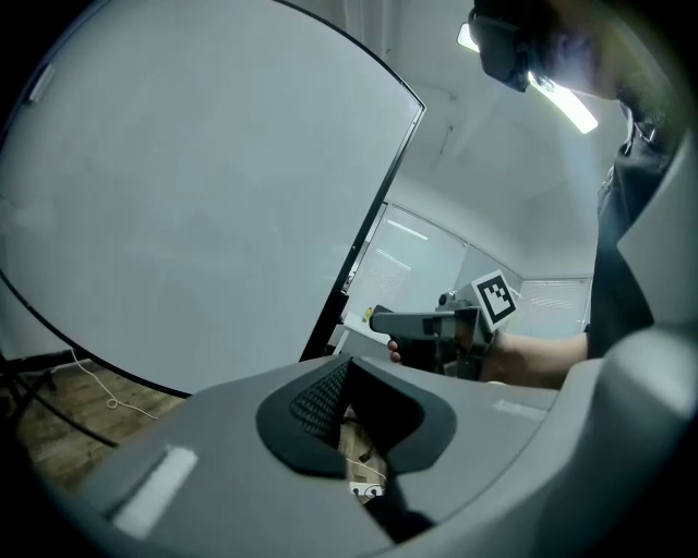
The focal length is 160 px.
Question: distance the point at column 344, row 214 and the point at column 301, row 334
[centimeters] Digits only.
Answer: 24.1

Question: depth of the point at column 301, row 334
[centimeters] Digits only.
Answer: 30.3

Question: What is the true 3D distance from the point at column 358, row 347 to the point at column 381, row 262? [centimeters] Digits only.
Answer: 117.4

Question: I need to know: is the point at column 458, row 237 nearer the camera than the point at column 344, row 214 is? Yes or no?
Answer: No.

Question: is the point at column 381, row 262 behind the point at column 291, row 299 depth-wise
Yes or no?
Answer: Yes.

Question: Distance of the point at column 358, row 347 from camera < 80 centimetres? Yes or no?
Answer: No.

